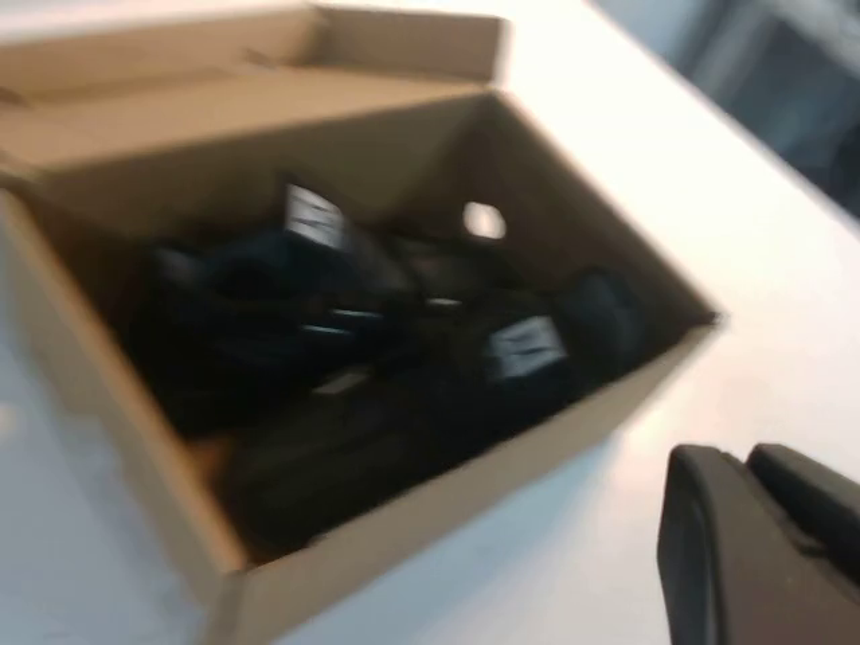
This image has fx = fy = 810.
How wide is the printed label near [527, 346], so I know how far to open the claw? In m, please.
Approx. 0.034 metres
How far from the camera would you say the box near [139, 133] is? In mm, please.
Approx. 417 millimetres
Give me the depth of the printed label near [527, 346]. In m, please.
Approx. 0.425 metres
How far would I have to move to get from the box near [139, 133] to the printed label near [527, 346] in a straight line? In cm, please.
Approx. 22.6 centimetres
